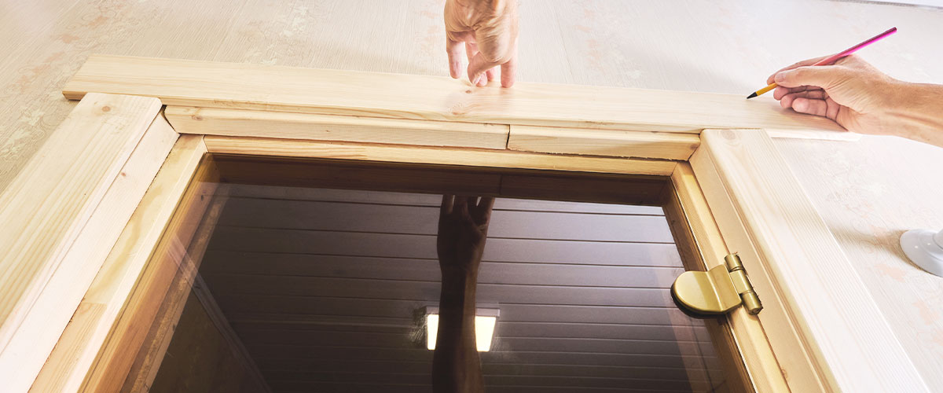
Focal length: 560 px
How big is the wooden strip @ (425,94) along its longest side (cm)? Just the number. 84.0
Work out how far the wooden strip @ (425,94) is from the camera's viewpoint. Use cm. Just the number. 61.0
